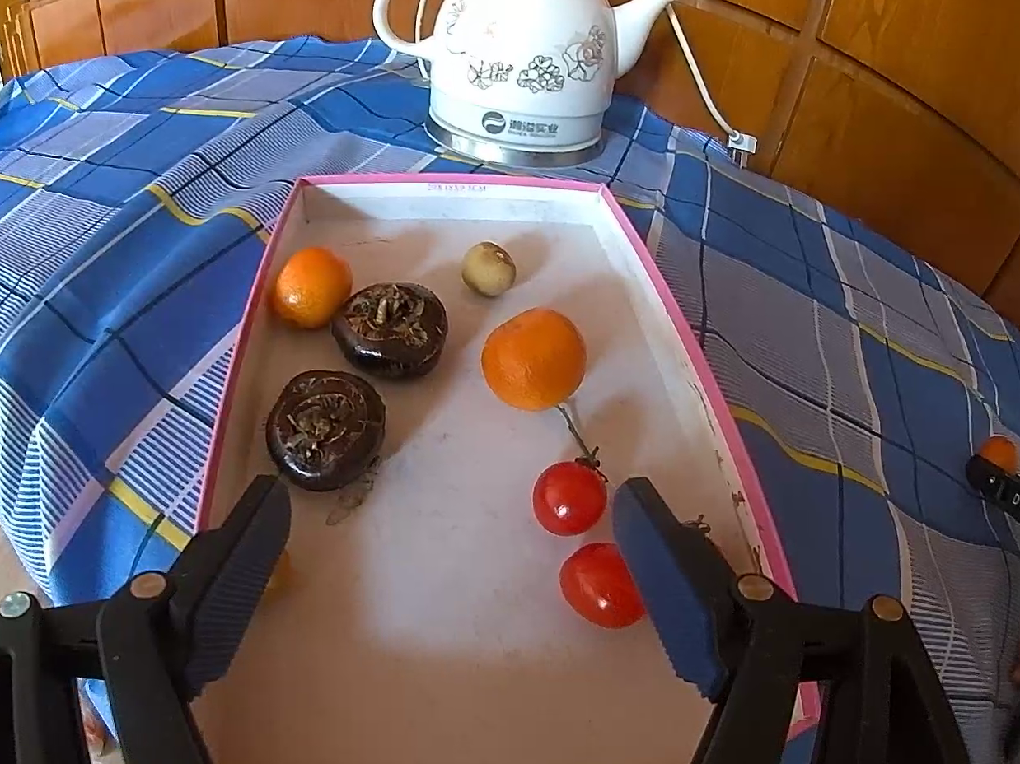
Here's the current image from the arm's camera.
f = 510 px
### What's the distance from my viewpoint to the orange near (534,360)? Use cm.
~18.3 cm

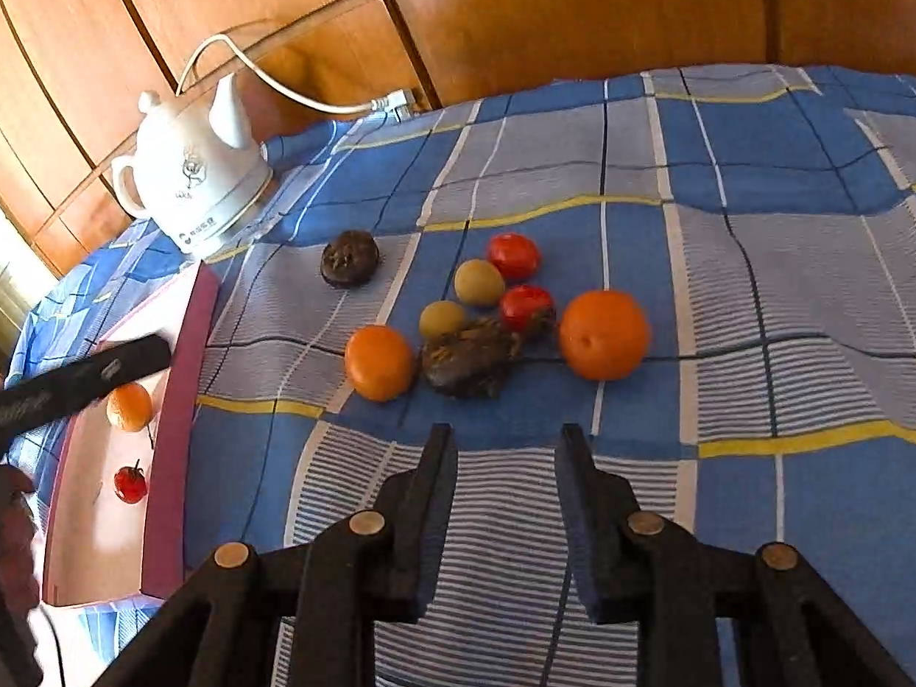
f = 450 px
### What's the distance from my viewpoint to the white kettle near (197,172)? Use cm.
~36.4 cm

